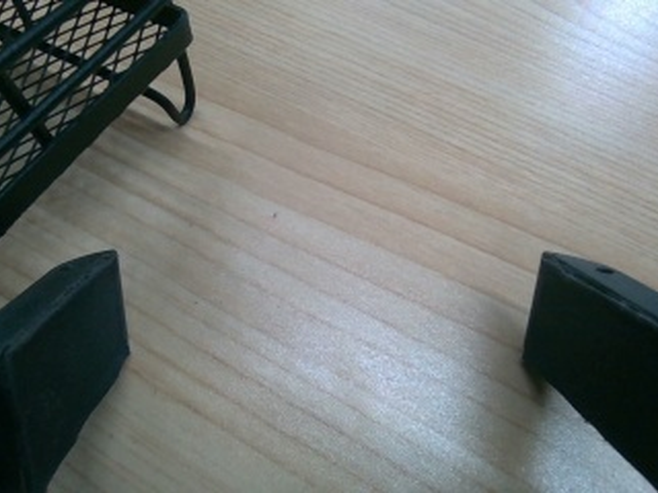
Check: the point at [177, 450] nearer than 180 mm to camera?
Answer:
Yes.
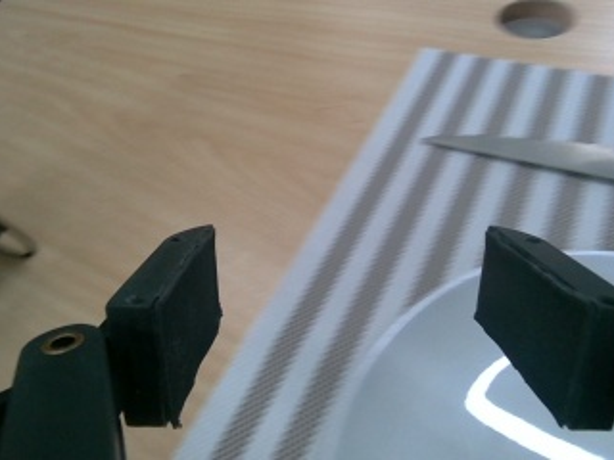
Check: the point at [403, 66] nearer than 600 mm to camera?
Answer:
Yes.
